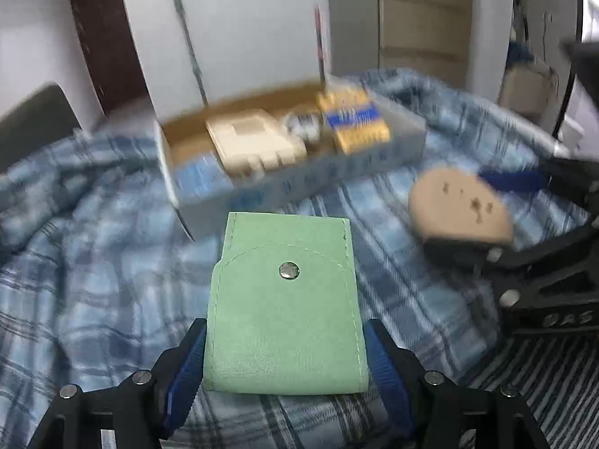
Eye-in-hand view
1. Planning a pinch grasp: is the green suede pouch narrower than the 3.1 cm finger gap? Return a boolean.
false
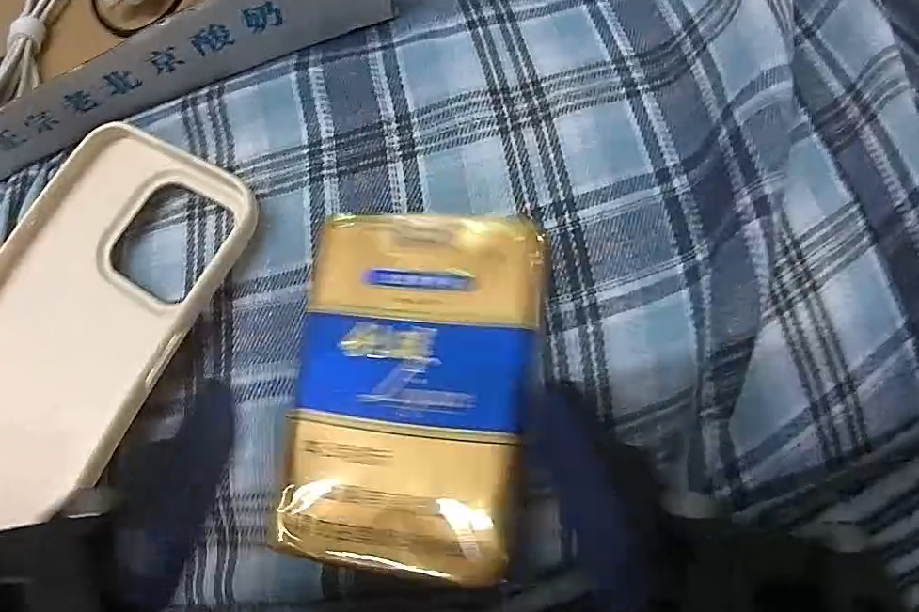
2. Planning a pinch grasp: is the yellow cigarette pack narrower than the 2 cm finger gap? Return a boolean.
false
